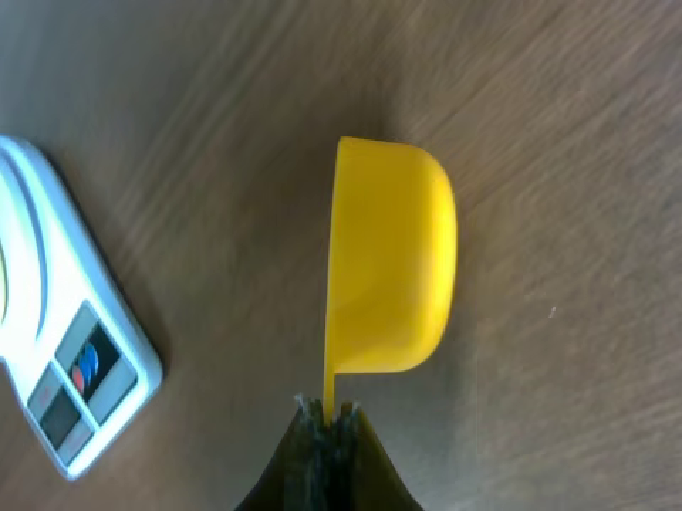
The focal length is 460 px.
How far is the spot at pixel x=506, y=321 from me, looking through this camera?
143 mm
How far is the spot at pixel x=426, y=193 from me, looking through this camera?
113 mm
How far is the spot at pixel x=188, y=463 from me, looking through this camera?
256 mm
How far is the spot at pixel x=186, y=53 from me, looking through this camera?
214 mm
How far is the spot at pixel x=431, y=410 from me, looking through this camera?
162 mm
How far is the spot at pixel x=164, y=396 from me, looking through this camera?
261 mm
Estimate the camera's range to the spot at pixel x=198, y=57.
210 mm
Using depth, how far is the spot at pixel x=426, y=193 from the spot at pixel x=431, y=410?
86 mm
